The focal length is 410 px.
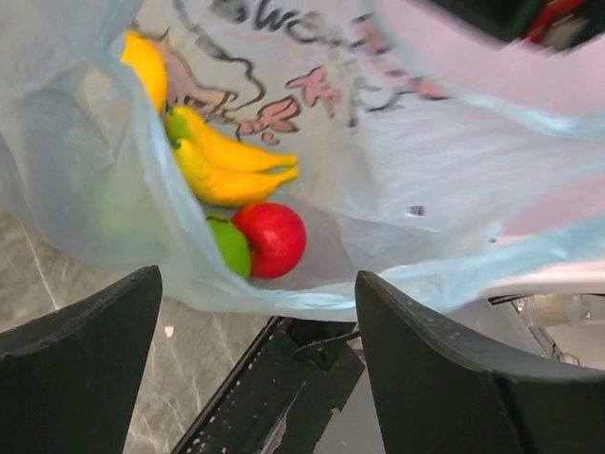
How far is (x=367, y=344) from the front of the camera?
0.131m

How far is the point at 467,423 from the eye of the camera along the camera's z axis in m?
0.066

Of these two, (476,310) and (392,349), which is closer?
(392,349)

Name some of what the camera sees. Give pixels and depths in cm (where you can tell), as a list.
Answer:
- bag (441, 161)
- red apple (275, 238): 38.0 cm

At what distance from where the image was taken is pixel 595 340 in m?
0.826

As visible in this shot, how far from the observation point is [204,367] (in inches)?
14.85

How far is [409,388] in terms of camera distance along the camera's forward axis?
0.301 ft

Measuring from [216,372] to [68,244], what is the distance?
0.177 metres

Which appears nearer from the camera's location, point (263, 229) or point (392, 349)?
point (392, 349)

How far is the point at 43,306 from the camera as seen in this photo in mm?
308

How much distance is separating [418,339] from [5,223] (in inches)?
13.41

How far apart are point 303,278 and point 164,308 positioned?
0.467ft

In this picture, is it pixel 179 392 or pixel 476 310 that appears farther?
pixel 476 310

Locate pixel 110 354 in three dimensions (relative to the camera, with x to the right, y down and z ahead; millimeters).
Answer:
(-49, 32, 100)

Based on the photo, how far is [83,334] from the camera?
8.6cm

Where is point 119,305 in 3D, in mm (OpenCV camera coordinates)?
(-49, 21, 107)

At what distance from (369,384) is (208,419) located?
211 mm

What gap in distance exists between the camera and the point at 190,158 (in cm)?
35.4
